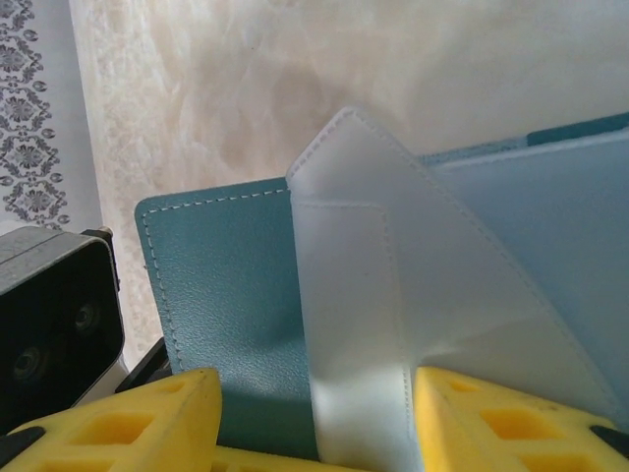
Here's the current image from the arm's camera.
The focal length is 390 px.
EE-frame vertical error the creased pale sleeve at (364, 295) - up 2.3 centimeters
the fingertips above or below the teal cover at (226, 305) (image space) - below
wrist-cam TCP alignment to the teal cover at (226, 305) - left 2.3 centimeters, up 1.4 centimeters
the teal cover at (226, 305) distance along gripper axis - 1.3 centimeters
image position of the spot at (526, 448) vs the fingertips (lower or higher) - lower
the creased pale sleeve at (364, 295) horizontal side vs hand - right
